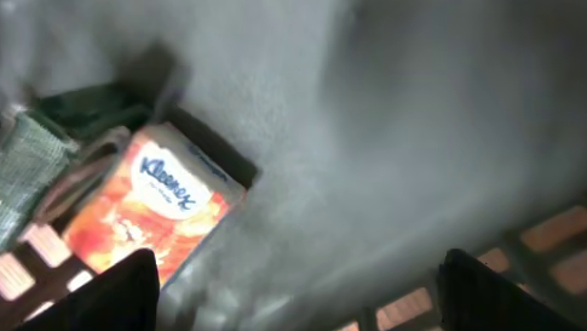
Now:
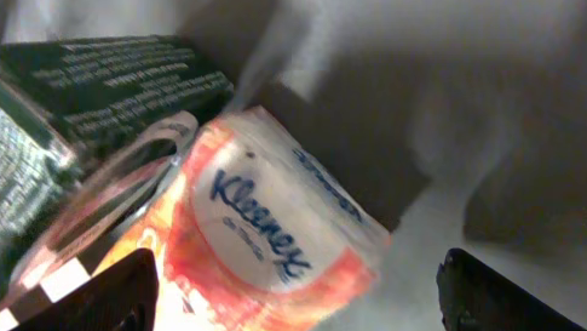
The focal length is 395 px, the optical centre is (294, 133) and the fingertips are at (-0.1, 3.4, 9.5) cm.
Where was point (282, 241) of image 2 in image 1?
[180, 191]
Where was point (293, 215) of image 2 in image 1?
[186, 177]
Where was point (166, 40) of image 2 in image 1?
[109, 87]
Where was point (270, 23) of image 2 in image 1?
[170, 73]
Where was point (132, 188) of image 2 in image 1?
[89, 176]
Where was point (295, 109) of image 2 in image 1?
[187, 121]
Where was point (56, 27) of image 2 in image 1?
[29, 77]
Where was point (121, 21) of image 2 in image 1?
[75, 75]
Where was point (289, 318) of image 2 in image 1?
[188, 233]
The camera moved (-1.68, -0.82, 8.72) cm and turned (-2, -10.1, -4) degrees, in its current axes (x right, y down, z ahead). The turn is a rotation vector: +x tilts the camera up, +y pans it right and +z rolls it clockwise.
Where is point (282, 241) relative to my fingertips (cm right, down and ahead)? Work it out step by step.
In image 1: (180, 191)
Lens distortion: small
Without the rotation = (180, 191) rotated by (2, 10.1, 4) degrees = (250, 170)
Shift in y = 170 - 241 = -71 px
Pixels from centre = 170 - 133 = 37 px
Depth = (focal length × move down - pixels from centre × move ahead) / shift = (395 × (-0.82) - 37 × 8.72) / (-71) = (-323.9 - 322.64) / (-71) = -646.54 / (-71) = 9.1 cm
Right of the camera = (x - centre x) × depth / focal length = (282 - 294) × 9.1 / 395 = -0.3 cm
Down from the camera = (y - centre y) × depth / focal length = (241 - 133) × 9.1 / 395 = 2.5 cm
From the fingertips = (right, down, depth) - fingertips = (-0.3, 2.5, 9.1) - (-0.1, 3.4, 9.5) = (-0.2, -0.9, -0.4) cm
If I closed now, would that point be between the fingertips? yes
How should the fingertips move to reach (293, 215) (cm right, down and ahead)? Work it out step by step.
In image 1: (186, 177)
Lens distortion: small
Without the rotation = (186, 177) rotated by (2, 10.1, 4) degrees = (256, 157)
Shift in y = 157 - 215 = -58 px
Pixels from centre = 157 - 133 = 24 px
Depth = (focal length × move down - pixels from centre × move ahead) / shift = (395 × (-0.82) - 24 × 8.72) / (-58) = (-323.9 - 209.28) / (-58) = -533.18 / (-58) = 9.2 cm
Right of the camera = (x - centre x) × depth / focal length = (293 - 294) × 9.2 / 395 = 0.0 cm
Down from the camera = (y - centre y) × depth / focal length = (215 - 133) × 9.2 / 395 = 1.9 cm
From the fingertips = (right, down, depth) - fingertips = (0.0, 1.9, 9.2) - (-0.1, 3.4, 9.5) = (0.1, -1.5, -0.3) cm
If I closed now, would that point be between the fingertips? maybe
